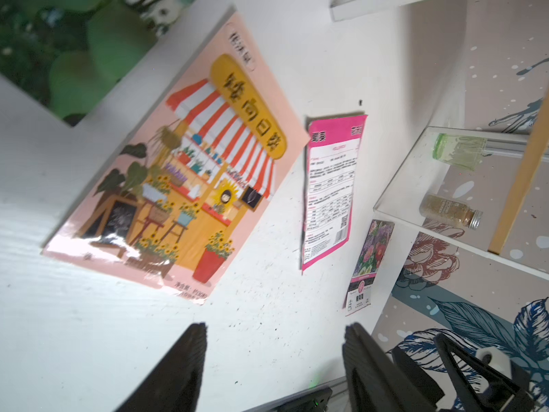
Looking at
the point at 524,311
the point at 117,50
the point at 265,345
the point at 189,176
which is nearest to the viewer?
the point at 117,50

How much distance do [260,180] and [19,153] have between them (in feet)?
0.481

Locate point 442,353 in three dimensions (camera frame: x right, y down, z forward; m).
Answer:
(0.189, 0.154, 0.260)

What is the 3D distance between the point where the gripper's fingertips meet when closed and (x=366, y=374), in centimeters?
3.6

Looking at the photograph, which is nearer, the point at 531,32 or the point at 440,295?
the point at 531,32

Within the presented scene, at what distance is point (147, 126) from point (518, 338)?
814 millimetres

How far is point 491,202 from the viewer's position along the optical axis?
640 mm

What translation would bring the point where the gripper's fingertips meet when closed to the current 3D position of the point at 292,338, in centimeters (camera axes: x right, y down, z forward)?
(2.6, 13.0, 24.1)

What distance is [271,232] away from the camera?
239 millimetres

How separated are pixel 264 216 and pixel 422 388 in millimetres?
305

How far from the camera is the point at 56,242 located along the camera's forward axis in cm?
12.6

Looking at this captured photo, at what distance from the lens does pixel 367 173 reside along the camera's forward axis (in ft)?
1.122

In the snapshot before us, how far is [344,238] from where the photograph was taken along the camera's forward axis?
346 millimetres

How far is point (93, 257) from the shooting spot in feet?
0.458

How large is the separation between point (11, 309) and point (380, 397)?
0.177 metres

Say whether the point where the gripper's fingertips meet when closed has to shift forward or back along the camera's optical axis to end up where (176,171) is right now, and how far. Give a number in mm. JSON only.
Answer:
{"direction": "forward", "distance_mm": 61}

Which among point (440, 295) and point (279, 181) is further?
point (440, 295)

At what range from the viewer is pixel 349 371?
0.091 meters

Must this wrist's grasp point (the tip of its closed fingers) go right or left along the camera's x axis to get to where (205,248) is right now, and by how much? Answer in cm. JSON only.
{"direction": "left", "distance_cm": 5.7}

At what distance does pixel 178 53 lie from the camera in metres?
0.136

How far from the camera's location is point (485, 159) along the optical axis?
682mm

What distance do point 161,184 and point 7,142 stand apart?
6.8 cm

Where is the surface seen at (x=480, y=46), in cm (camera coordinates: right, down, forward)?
(44.7, -32.5, 49.1)

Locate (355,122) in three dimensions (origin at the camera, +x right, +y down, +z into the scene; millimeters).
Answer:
(96, -93, 273)

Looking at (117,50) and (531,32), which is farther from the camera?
(531,32)

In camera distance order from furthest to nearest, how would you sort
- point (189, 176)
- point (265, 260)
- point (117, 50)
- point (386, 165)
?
point (386, 165)
point (265, 260)
point (189, 176)
point (117, 50)

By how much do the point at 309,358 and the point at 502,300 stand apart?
52.6 cm
